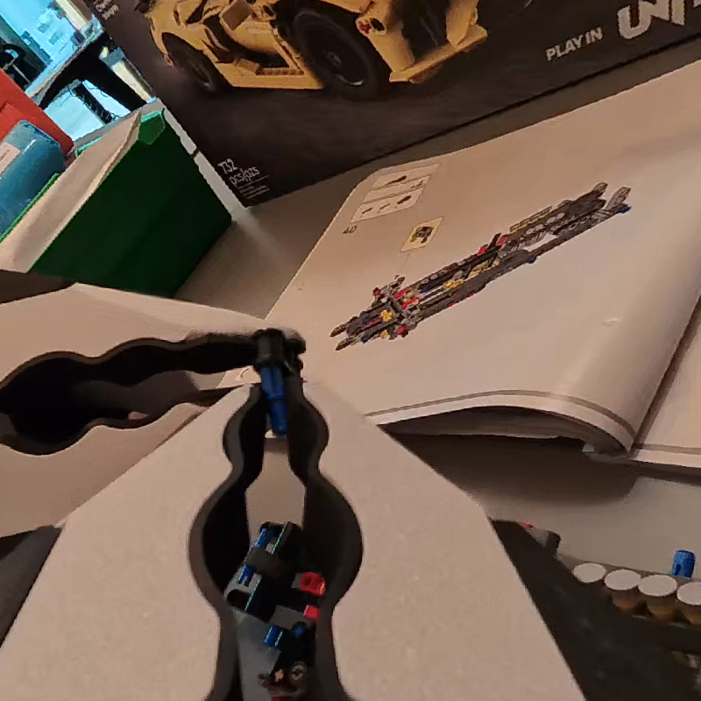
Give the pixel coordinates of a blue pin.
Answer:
(274, 395)

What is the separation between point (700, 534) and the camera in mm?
205

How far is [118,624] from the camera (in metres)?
0.07

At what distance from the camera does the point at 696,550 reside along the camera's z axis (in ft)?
0.67

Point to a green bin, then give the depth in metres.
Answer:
(142, 195), 0.560 metres

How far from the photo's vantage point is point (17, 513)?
16.5 cm

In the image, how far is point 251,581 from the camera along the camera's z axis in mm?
270

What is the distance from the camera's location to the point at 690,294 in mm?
253

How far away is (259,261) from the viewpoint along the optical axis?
1.739ft

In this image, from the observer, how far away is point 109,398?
200mm

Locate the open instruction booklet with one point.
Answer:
(579, 258)
